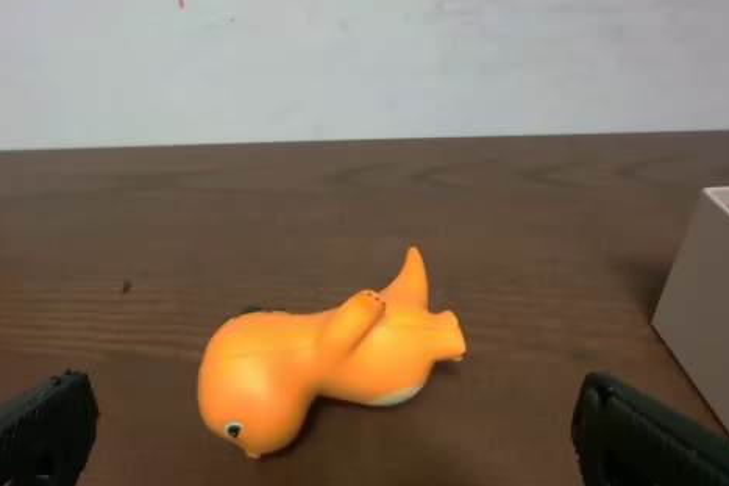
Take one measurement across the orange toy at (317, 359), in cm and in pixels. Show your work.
Actual span ≈ 12.8 cm
Edges: (200, 405), (434, 314)
Span in the image = √((434 − 200)² + (405 − 314)²) = 251 px
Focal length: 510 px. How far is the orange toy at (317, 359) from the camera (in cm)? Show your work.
Depth = focal length × actual span ÷ span in the image = 510 × 12.8 ÷ 251 = 26.0 cm
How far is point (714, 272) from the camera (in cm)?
26.6
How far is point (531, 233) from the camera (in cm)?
42.9
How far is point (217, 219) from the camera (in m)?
0.47
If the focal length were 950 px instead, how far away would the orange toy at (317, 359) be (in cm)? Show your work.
Depth = focal length × actual span ÷ span in the image = 950 × 12.8 ÷ 251 = 48.4 cm
